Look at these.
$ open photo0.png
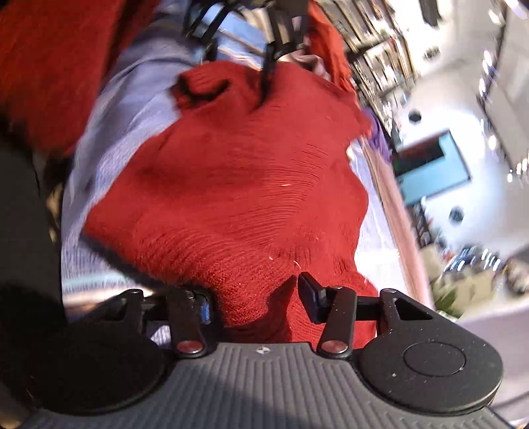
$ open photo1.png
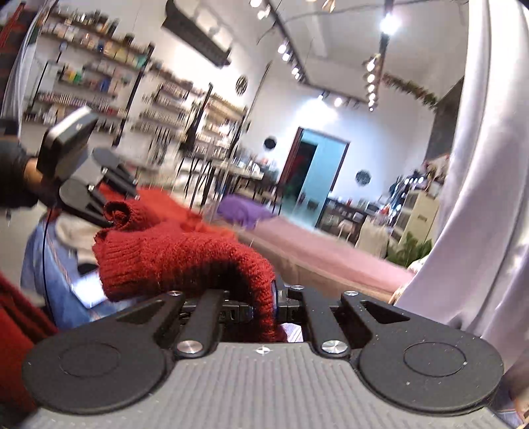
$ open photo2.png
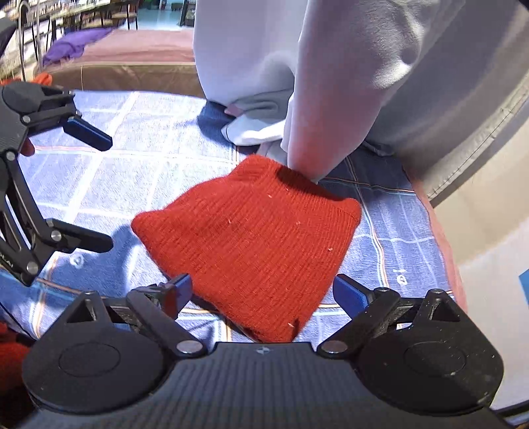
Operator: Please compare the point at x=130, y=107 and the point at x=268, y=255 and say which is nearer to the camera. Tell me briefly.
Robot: It looks like the point at x=268, y=255 is nearer.
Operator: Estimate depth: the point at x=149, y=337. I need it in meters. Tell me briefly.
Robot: 0.06 metres.
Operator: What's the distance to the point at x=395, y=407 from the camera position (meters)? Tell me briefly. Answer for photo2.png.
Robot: Approximately 0.04 metres.
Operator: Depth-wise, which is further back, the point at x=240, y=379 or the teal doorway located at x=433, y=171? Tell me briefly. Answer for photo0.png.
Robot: The teal doorway located at x=433, y=171 is further.
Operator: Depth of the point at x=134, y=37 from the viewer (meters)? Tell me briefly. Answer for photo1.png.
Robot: Approximately 2.03 metres.
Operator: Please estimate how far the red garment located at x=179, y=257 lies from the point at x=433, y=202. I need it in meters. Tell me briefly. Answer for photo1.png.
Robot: The distance is about 2.93 metres.
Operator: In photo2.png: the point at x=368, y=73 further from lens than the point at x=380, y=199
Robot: nope
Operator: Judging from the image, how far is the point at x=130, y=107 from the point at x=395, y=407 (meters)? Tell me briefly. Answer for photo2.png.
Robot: The distance is about 0.71 metres.
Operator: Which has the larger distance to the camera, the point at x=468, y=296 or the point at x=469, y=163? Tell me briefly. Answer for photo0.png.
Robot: The point at x=469, y=163, by depth.
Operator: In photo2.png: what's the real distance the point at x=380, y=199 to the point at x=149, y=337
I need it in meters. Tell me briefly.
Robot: It's about 0.60 metres.
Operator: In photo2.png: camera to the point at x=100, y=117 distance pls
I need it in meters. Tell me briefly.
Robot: About 0.49 metres.
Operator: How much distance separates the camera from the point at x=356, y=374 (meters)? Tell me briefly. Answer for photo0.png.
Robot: Roughly 0.05 metres.
